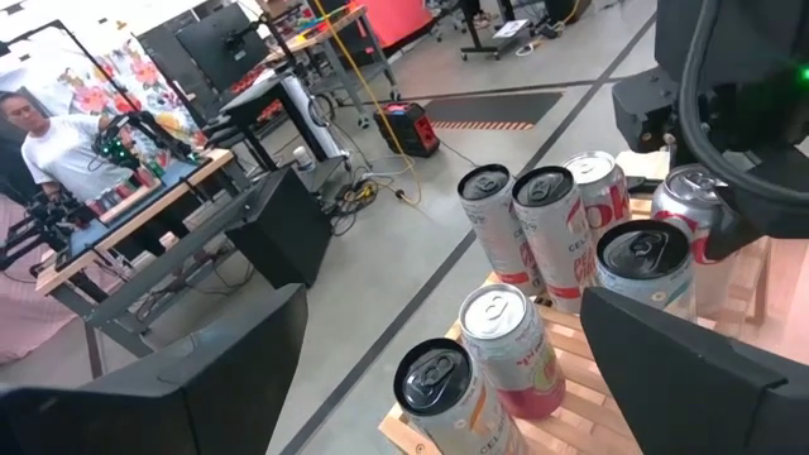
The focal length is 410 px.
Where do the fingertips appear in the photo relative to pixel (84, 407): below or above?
above
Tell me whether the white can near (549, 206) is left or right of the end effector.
right
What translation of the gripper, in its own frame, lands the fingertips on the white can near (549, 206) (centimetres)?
right: 10.6, down: 4.1, forward: 23.0
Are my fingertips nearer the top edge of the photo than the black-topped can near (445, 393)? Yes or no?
yes
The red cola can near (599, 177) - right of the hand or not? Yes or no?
yes
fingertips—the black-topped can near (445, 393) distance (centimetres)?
15.9
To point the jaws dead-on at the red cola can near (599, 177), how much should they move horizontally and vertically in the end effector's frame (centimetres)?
right: 16.8, down: 2.8
